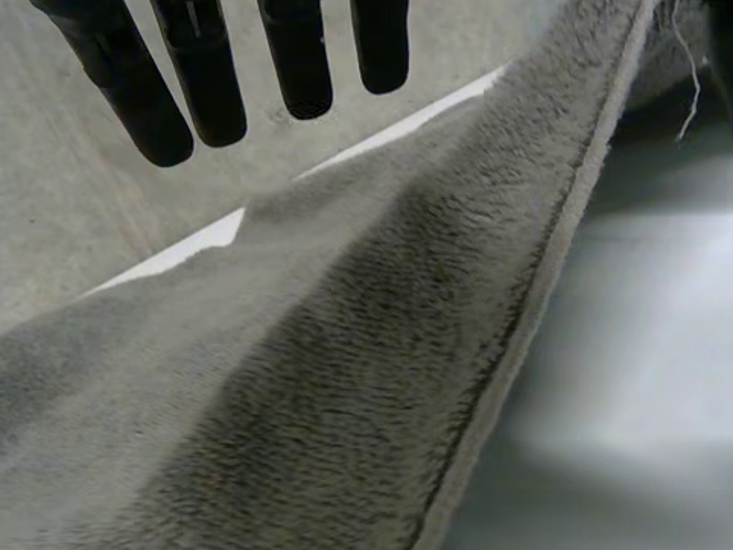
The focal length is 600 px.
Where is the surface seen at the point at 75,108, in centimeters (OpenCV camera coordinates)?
(-29.4, -16.9, 61.0)

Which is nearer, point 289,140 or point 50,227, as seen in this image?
point 50,227

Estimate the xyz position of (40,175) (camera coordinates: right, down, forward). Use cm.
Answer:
(-32.3, -9.9, 60.0)

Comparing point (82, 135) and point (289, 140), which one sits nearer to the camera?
point (82, 135)

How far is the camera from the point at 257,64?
0.704 metres

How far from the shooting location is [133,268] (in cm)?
65.3

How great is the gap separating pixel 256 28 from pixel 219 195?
0.655 ft

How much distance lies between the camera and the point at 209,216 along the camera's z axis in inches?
27.26

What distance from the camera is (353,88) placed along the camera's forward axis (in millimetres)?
775

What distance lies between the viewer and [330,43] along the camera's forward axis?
0.749 m

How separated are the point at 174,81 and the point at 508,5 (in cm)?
53.1

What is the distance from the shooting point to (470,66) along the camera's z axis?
873mm

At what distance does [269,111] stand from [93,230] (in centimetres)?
24.2

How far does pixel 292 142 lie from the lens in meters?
0.737

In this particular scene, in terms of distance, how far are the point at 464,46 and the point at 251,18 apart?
12.81 inches

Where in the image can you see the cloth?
(282, 424)

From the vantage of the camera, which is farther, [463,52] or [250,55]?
[463,52]

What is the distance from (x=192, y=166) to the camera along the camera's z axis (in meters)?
0.676
